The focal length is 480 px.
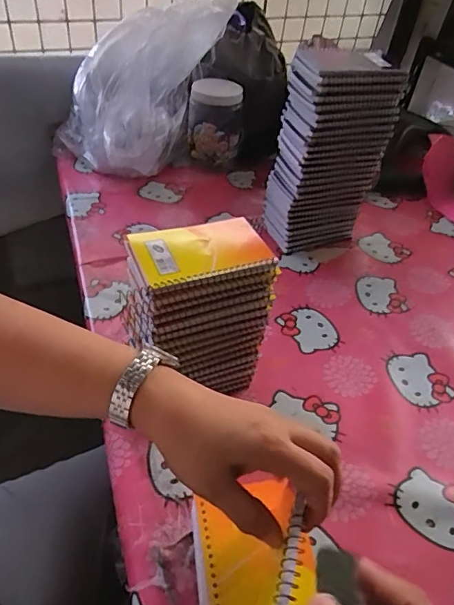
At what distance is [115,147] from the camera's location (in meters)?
0.844

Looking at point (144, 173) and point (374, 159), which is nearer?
point (374, 159)

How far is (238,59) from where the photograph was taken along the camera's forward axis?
2.917 feet

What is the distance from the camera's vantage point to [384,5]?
1.187 meters

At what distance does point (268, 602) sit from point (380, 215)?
71.8 cm

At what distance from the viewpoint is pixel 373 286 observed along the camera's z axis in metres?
0.735

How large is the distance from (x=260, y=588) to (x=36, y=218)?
94.6cm

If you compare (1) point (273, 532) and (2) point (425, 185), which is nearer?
(1) point (273, 532)

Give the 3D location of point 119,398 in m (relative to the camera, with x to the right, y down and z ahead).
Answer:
(-0.072, 0.064, 0.323)

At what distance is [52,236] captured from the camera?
42.29 inches

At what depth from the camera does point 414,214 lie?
90.1 cm

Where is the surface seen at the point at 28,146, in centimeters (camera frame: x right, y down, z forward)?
(-42.9, -33.8, 101.1)

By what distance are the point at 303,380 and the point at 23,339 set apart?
363 millimetres

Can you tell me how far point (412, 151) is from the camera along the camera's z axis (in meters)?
1.110

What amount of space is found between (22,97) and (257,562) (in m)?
0.973

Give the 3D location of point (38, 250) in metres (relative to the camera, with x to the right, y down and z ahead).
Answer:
(-0.424, -0.119, 1.059)

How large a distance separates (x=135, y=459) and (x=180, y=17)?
0.739 metres

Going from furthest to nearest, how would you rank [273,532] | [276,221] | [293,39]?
[293,39], [276,221], [273,532]

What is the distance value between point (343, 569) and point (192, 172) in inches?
31.83

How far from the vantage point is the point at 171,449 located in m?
0.316

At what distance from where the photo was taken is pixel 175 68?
34.78 inches

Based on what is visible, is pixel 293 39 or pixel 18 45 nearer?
pixel 18 45

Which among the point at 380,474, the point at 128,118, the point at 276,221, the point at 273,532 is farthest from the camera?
the point at 128,118
